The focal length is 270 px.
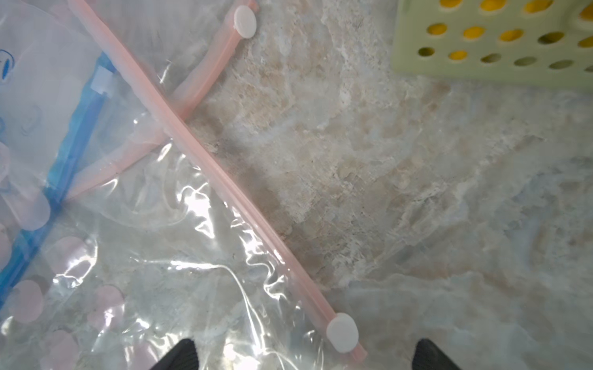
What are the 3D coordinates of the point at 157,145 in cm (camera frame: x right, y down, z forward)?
(-8.7, -2.2, 17.4)

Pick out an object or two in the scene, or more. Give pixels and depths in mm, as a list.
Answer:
- white slider [343, 332]: 135 mm
- pink zipper [232, 200]: 146 mm

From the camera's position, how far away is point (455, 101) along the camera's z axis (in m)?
0.149

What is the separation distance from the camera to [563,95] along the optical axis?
140 mm

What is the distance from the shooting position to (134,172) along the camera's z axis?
17.4 centimetres

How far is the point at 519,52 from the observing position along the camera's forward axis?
0.392ft

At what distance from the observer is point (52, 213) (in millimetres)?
180

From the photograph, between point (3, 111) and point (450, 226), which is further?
point (3, 111)

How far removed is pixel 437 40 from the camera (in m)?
0.124

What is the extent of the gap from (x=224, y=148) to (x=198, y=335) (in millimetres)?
104

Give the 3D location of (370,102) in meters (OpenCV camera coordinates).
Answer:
(0.043, -0.044, 0.156)

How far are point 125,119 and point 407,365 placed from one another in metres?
0.216

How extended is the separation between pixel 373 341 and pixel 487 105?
0.136 m

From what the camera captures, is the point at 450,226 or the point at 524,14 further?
the point at 450,226

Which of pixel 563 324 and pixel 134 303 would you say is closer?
pixel 563 324

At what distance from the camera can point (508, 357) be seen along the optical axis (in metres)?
0.125

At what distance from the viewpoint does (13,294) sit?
17.6cm
